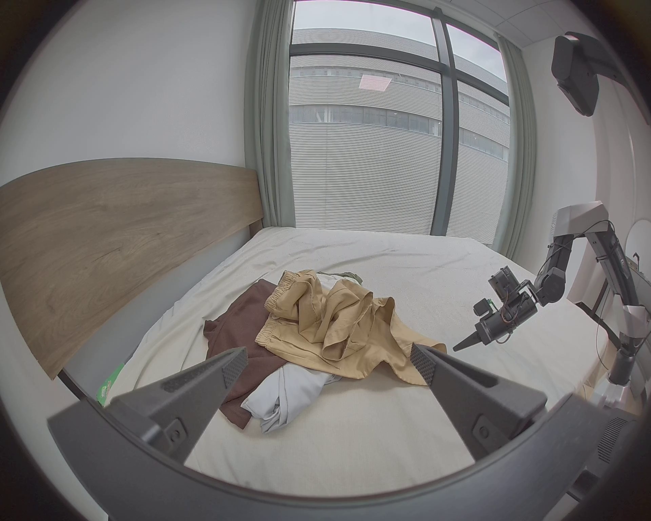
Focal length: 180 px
Camera-to-surface at (445, 314) range?
(A) 0.106m
(B) 0.049m
(C) 0.229m
(D) 0.494m
D
Quick one: depth of the surface at (287, 135)?
(A) 1.111m
(B) 0.509m
(C) 2.421m
(D) 5.278m
A
Which lies at a shorter distance from the camera: the surface at (240, 336) or the surface at (282, 106)?
(A) the surface at (282, 106)
(B) the surface at (240, 336)
B
How far off is the surface at (427, 153) from whoever took this picture?
(A) 1.285m
(B) 0.736m
A
From where this photo was taken, how far away is the surface at (460, 219)?
(A) 0.671m
(B) 1.406m
B
Looking at this photo, what's the depth of the surface at (479, 196)?
(A) 1.300m
(B) 2.794m
A
How far apart are the surface at (282, 106) and the surface at (479, 196) in real space, point to point?
(A) 1.101m
(B) 1.888m
(C) 0.642m
(D) 0.374m
B
